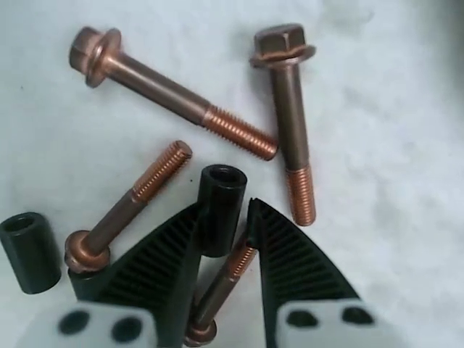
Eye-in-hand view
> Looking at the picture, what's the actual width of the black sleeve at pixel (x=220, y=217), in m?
0.014m
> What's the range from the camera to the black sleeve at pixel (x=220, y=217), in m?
0.123m
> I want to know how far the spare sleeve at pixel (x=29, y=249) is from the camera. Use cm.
15.1cm
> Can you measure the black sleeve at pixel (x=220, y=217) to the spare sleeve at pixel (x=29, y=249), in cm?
9.4cm
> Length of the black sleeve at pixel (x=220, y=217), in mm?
37mm
